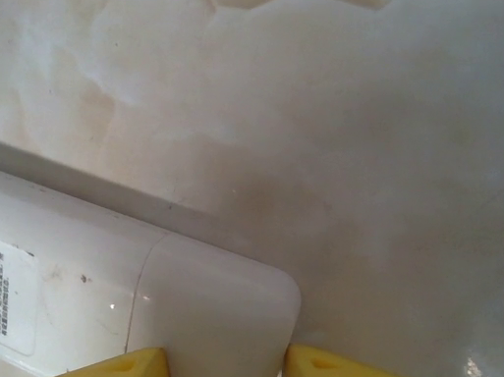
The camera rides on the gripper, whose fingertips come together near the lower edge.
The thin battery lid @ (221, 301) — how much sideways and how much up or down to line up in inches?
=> Left 0.0 in, up 0.8 in
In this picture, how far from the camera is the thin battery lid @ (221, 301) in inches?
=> 3.3 in
